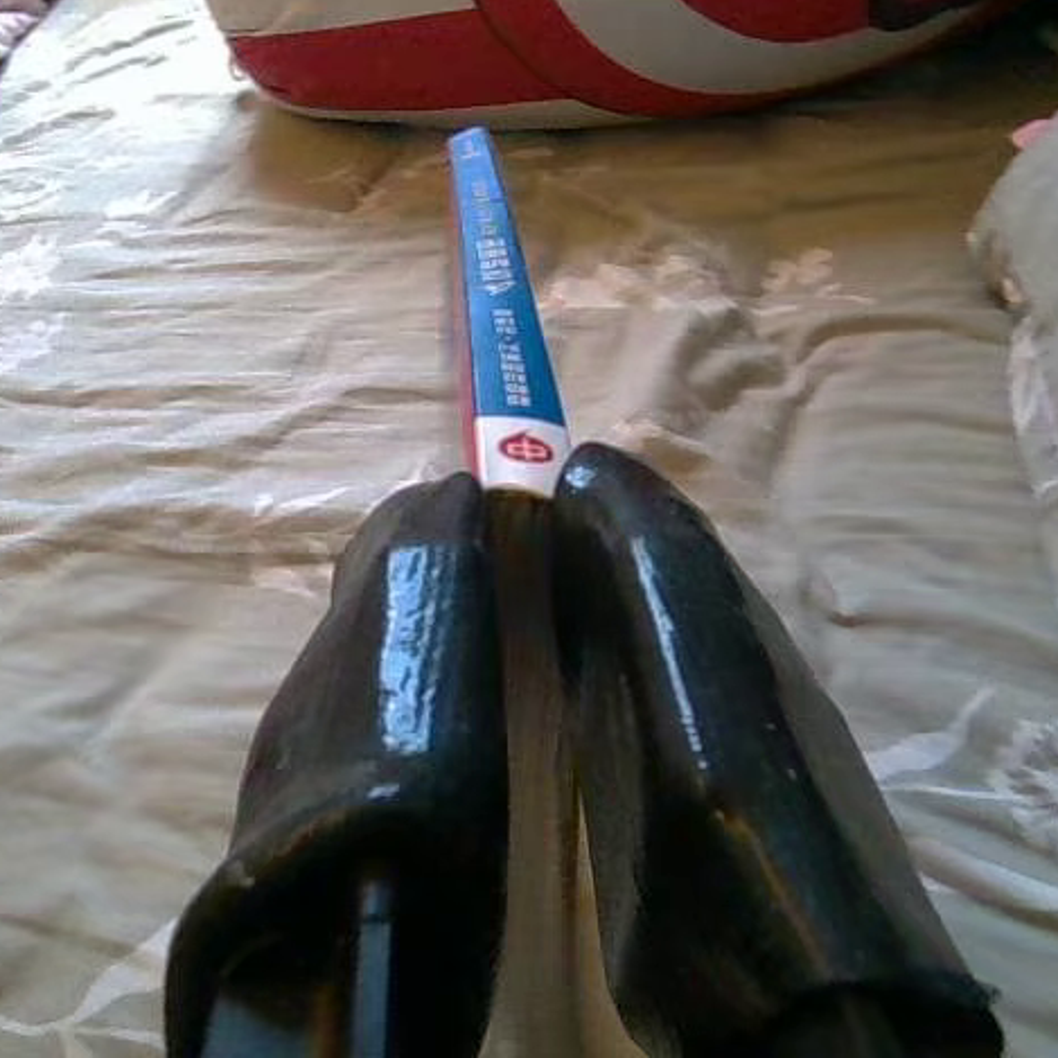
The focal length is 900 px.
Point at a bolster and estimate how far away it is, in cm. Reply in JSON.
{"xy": [576, 30], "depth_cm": 58.9}
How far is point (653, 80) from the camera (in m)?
0.609
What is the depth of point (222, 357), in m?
0.551
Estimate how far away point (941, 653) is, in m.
0.344
